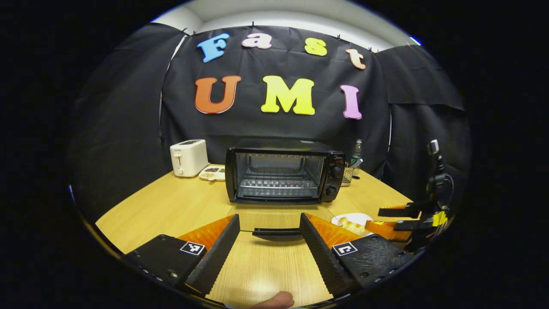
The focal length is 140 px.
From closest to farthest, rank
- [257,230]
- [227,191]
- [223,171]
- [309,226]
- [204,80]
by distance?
[309,226], [257,230], [227,191], [223,171], [204,80]

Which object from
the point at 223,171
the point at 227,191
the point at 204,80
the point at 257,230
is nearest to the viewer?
the point at 257,230

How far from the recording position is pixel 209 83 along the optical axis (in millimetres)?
681

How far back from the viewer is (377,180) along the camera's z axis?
551mm

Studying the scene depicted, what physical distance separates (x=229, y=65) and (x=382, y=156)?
4.387 feet

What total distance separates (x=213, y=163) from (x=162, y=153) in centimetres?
39.9

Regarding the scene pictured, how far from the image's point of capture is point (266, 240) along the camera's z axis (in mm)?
247

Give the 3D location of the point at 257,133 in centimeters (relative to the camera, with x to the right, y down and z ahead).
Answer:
(-9.1, -15.9, 76.7)

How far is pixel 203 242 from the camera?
7.4 centimetres

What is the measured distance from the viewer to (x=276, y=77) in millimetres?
721

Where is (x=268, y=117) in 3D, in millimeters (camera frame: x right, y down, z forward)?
(-27, -264, 756)

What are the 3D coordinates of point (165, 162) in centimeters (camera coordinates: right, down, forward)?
(-75.0, 4.0, 73.8)

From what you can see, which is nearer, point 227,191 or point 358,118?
point 227,191

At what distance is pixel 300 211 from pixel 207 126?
71.6cm

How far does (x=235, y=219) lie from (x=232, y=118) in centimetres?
72.4

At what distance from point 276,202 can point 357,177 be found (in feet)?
1.56

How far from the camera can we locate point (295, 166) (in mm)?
556

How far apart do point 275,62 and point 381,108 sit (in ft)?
2.84

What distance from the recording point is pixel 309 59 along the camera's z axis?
708 mm

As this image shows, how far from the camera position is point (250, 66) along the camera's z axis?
2.269 ft

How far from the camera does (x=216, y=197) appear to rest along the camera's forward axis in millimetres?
402

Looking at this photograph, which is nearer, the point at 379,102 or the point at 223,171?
the point at 223,171

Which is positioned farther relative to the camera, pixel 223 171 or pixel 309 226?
pixel 223 171
